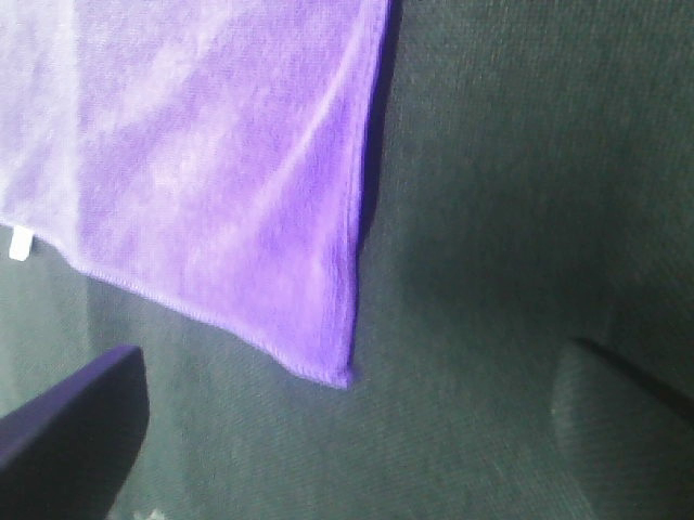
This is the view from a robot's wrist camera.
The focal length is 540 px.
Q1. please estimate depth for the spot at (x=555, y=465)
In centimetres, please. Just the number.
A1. 15.5

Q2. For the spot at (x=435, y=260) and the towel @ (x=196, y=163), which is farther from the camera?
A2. towel @ (x=196, y=163)

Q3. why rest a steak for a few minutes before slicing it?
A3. Resting helps the meat hold on to its juices when it's cut.

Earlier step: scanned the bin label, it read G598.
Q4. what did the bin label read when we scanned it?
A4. The bin label read G598.

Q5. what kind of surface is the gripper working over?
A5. It's a dark grey-green surface with a woven, fabric-like texture.

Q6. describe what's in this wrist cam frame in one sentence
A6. A purple cloth with a stitched edge and a small white tag lies on a dark, textured fabric-like surface, with blurry gripper fingers at the lower left and right.

